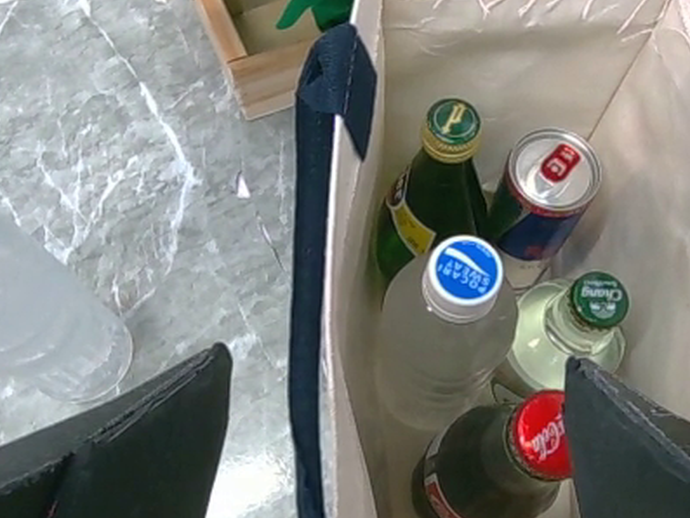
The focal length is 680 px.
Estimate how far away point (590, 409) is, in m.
0.128
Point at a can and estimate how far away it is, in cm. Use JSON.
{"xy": [551, 178], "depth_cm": 37.3}
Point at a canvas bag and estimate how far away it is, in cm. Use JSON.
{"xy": [602, 32], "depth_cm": 30.8}
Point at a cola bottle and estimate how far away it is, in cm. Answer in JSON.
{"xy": [492, 470], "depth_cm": 24.4}
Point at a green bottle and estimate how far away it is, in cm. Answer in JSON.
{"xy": [435, 204], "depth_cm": 35.7}
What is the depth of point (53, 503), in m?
0.079
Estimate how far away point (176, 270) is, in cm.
47.4
